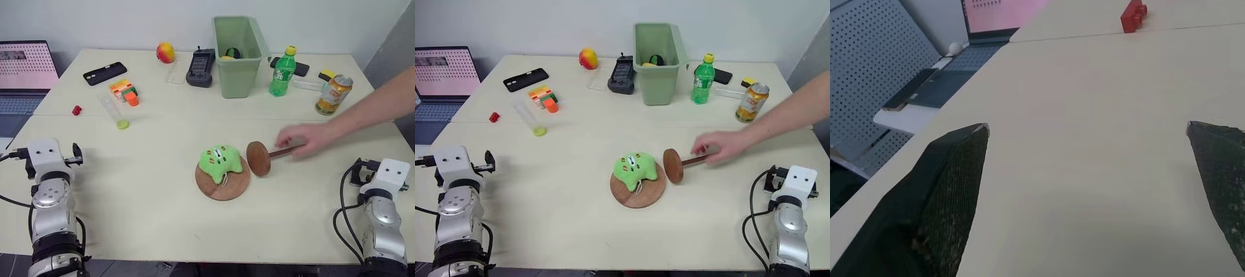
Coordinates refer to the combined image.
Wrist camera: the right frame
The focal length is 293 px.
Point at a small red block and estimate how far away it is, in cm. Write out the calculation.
Pixel: (1133, 15)
Edges: (1123, 11), (1142, 20)
Size in pixels = √((1142 - 1123)² + (20 - 11)²) = 21 px
True size ≈ 2.2 cm
Depth = focal length × true size / size in pixels = 293 × 2.2 / 21 = 30.7 cm
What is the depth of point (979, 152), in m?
0.097
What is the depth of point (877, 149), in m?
0.972
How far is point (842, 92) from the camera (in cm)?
88.6
